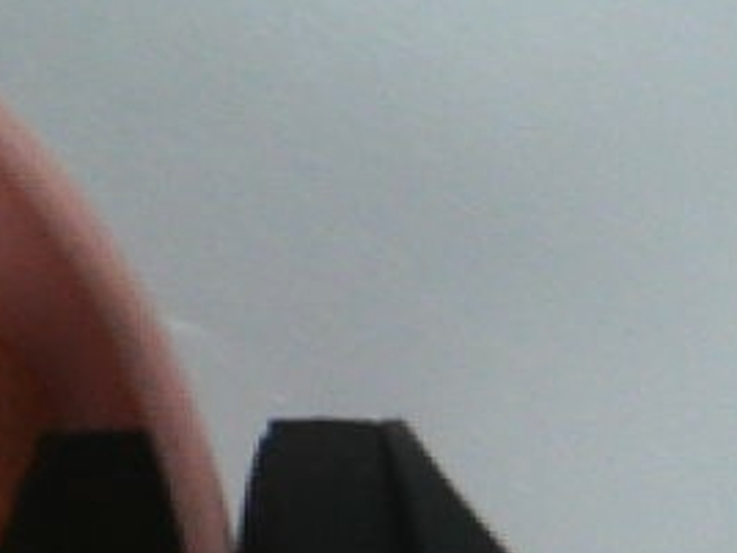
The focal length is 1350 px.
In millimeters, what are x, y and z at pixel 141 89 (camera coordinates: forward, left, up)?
(270, 46, 38)

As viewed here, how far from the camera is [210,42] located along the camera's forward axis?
0.272 m

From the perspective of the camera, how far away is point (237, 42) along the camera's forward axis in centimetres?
27.1

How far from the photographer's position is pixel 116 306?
0.216 meters

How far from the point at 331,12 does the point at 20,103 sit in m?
0.066

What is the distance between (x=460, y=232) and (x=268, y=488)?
0.526 feet

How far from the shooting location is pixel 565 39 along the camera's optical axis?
0.891ft

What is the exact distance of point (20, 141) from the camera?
0.245 m

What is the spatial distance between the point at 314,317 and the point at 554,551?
0.195 ft

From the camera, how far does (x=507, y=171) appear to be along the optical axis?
267 millimetres

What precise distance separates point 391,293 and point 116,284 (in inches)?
2.55

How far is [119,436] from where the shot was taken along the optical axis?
115 millimetres

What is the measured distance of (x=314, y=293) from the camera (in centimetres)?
26.2

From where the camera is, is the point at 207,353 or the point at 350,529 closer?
the point at 350,529

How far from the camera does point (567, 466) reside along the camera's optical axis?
25.8 cm

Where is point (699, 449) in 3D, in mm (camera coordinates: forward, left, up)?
(260, -59, -31)

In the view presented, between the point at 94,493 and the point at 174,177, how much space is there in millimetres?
166

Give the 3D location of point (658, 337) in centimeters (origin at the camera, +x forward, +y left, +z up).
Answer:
(26.2, -5.3, -1.1)

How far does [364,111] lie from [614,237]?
53mm
